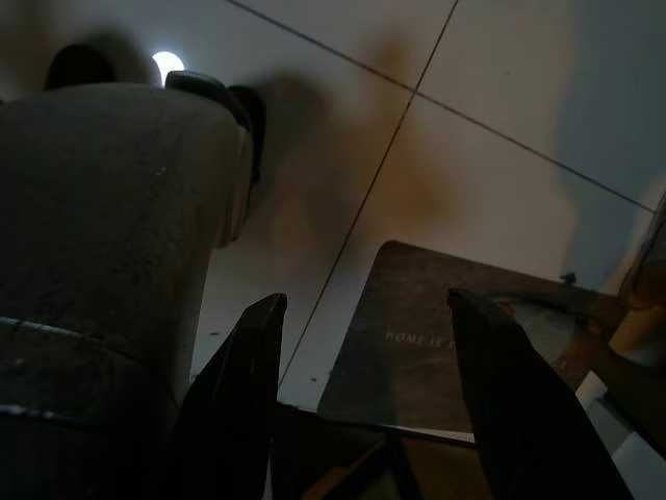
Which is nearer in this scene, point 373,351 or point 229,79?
point 229,79

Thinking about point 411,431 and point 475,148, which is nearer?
point 475,148

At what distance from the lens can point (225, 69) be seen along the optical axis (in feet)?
1.651

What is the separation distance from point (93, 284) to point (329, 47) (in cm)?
50.4

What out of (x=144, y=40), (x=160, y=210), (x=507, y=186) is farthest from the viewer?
(x=507, y=186)

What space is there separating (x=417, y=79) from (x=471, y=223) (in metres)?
0.226

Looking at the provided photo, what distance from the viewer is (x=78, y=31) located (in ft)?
1.516

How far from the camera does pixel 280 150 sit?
1.804 ft

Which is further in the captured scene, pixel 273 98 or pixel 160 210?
pixel 273 98

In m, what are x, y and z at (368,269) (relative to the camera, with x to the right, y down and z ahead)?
(0.056, 0.038, 0.642)

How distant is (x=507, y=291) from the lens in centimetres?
69.1

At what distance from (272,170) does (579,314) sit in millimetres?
586

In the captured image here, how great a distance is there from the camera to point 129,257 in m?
0.085

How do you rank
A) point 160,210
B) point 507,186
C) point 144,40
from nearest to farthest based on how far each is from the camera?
1. point 160,210
2. point 144,40
3. point 507,186

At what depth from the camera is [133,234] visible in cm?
8.9

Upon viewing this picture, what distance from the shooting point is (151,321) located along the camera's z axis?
0.273ft

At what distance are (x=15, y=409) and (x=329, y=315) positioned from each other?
0.608 meters

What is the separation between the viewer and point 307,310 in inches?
25.72

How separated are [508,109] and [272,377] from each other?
1.934 ft

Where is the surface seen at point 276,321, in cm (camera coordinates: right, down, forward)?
(-1.2, 1.7, 9.2)

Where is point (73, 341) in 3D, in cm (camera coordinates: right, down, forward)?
(-4.4, 1.6, 7.1)

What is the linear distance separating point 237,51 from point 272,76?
1.89 inches

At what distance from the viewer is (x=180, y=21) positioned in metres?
0.478
